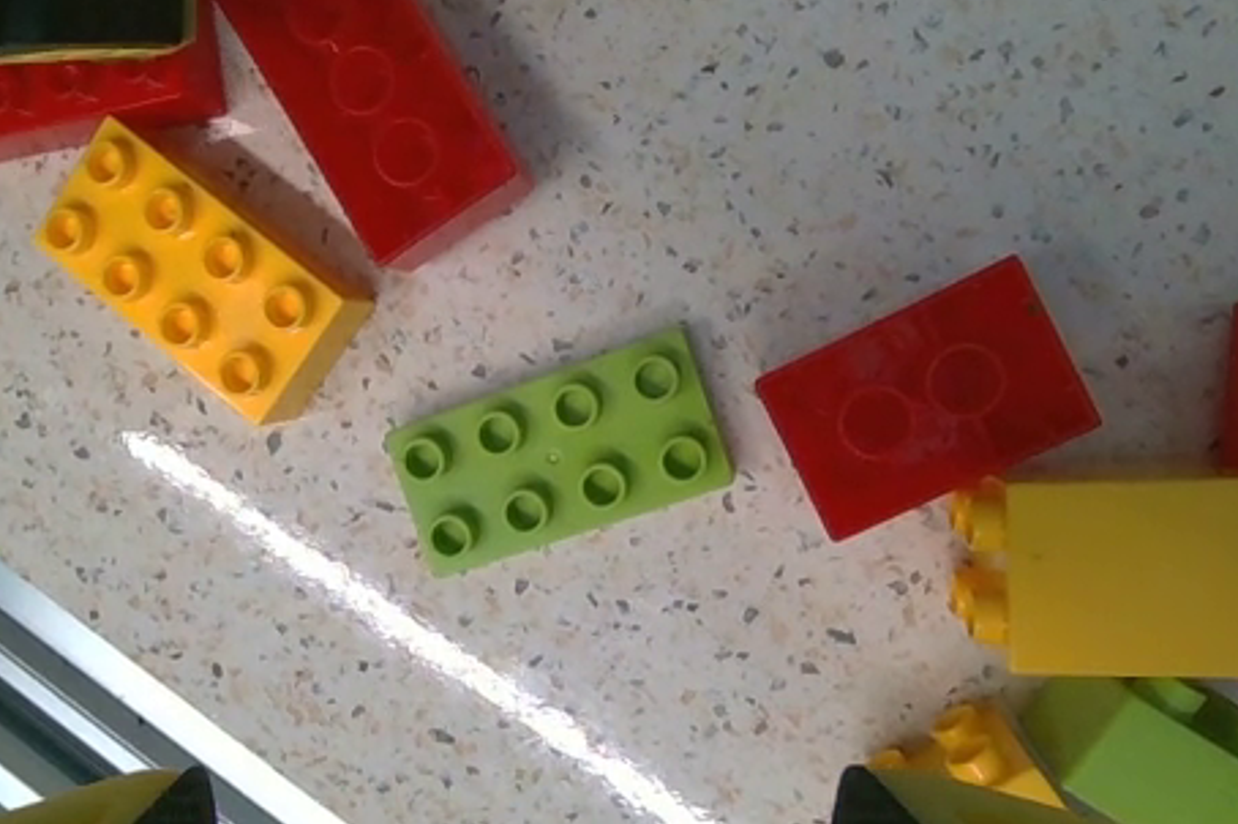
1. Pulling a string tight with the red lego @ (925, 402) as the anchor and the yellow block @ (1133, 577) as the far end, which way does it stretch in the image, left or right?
Right
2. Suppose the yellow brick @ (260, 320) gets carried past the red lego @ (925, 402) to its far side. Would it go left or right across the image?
Right
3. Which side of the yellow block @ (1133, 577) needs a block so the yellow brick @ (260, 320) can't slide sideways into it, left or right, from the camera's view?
Left
